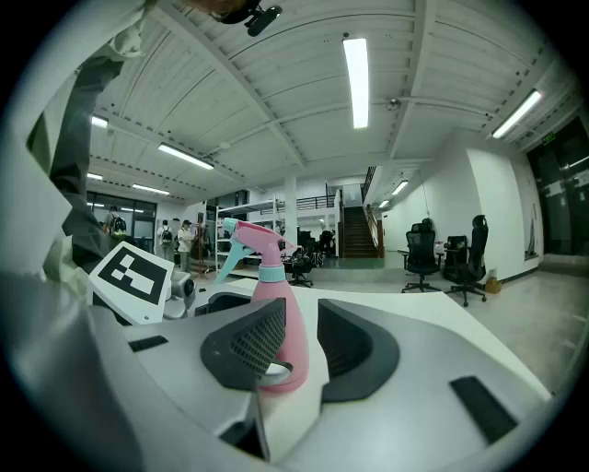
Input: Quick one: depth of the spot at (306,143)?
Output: Roughly 254.2 centimetres
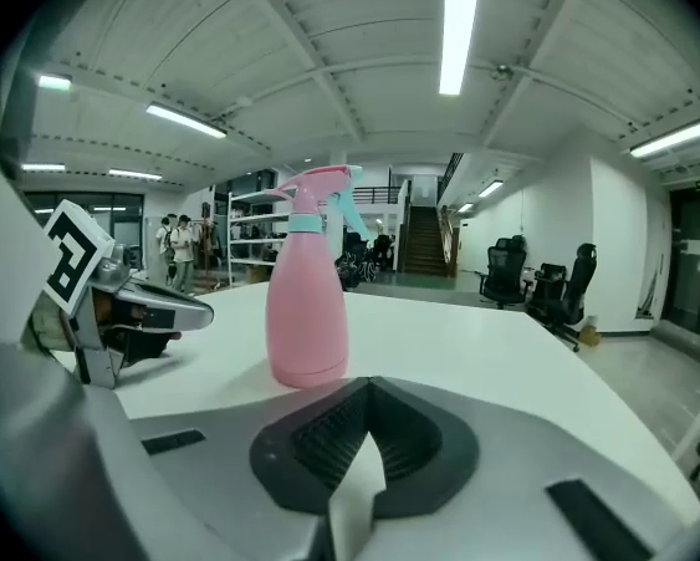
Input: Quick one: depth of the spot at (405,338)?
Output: Roughly 27.9 centimetres
